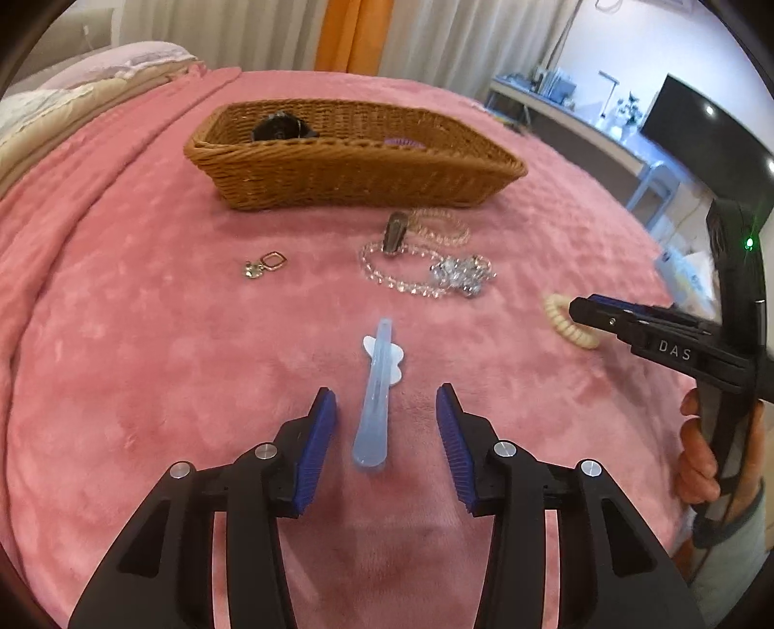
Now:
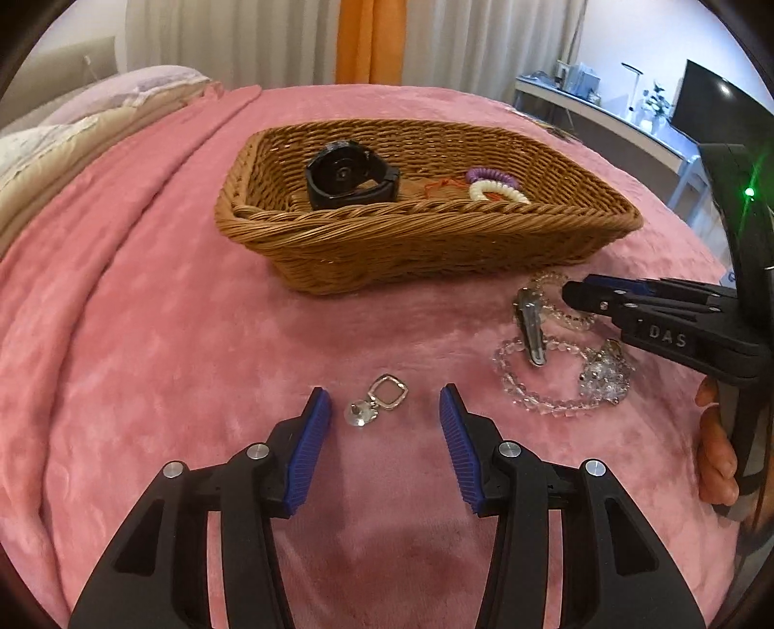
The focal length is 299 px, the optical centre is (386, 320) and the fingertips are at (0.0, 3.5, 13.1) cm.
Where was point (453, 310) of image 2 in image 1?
[335, 222]
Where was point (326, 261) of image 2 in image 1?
[246, 179]
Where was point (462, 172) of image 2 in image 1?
[381, 140]
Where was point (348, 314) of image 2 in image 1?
[259, 219]
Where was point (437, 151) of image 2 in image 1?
[363, 125]
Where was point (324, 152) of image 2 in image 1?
[266, 120]
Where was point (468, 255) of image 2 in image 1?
[356, 186]
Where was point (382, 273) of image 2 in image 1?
[289, 196]
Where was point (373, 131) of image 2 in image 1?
[312, 108]
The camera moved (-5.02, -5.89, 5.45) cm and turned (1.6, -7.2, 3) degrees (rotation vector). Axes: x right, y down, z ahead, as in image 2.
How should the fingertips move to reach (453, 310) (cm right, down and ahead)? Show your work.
In image 1: (335, 222)
Lens distortion: small
Corrected for the turn = (335, 222) rotated by (-1.6, 7.2, -3) degrees = (369, 234)
Disparity in x = 369 - 453 = -84 px
Pixels from centre = 369 - 386 = -17 px
Depth = (focal length * move right - pixels from centre * move ahead) / disparity = (299 * (-5.02) - (-17) * 5.45) / (-84) = (-1500.98 - (-92.65)) / (-84) = -1408.33 / (-84) = 16.8 cm
Right of the camera = (x - centre x) * depth / focal length = (453 - 386) * 16.8 / 299 = 3.8 cm
Down from the camera = (y - centre y) * depth / focal length = (310 - 320) * 16.8 / 299 = -0.6 cm
Offset = (right, down, depth) - fingertips = (3.8, -0.6, 16.8) - (0.0, 3.5, 13.1) = (3.8, -4.1, 3.7) cm
Between the fingers? no
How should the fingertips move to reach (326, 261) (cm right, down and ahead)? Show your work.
In image 1: (246, 179)
Lens distortion: too large to triangulate
Estimated depth ≈ 12.7 cm
Right of the camera = (x - centre x) * depth / focal length = (326 - 386) * 12.7 / 299 = -2.5 cm
Down from the camera = (y - centre y) * depth / focal length = (261 - 320) * 12.7 / 299 = -2.5 cm
Offset = (right, down, depth) - fingertips = (-2.5, -2.5, 12.7) - (0.0, 3.5, 13.1) = (-2.5, -6.0, -0.4) cm
Between the fingers? no
